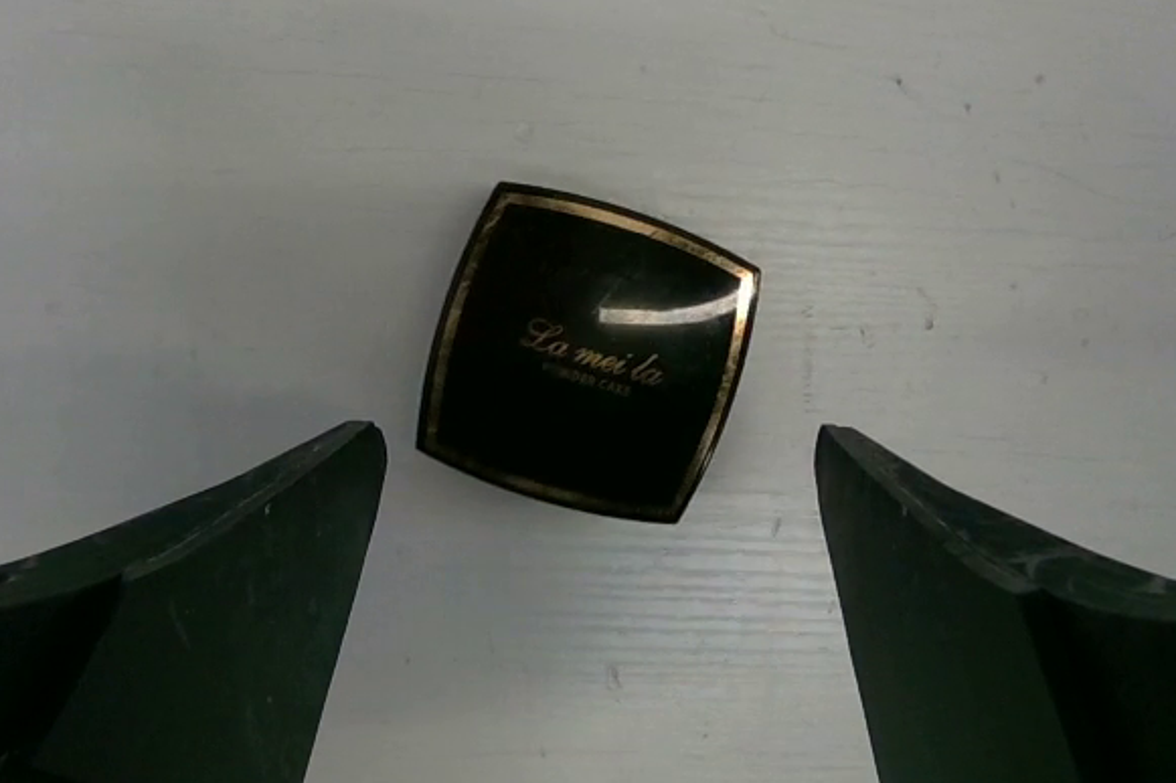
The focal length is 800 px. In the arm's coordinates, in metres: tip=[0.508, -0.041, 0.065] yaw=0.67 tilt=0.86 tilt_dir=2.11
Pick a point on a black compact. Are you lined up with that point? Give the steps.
Black compact: pixel (590, 353)
Going straight down, the gripper lands at: (585, 427)
Offset right in the image ≈ 0.002 m
Offset up in the image ≈ 0.017 m
Image right, in the arm's axes = (cos(yaw), sin(yaw)) = (cos(0.67), sin(0.67)) = (0.784, 0.621)
Image up, in the arm's axes = (-sin(yaw), cos(yaw)) = (-0.621, 0.784)
Move = offset right × image right + offset up × image up = 0.002 × (0.784, 0.621) + 0.017 × (-0.621, 0.784) = (-0.009, 0.015) m
Goal = tip + move = (0.508, -0.041) + (-0.009, 0.015) = (0.499, -0.026) m
Length of the move = √((-0.009)² + 0.015²) = 0.017 m
Lined up (within 0.02 m)? 0.017 < 0.02, so yes
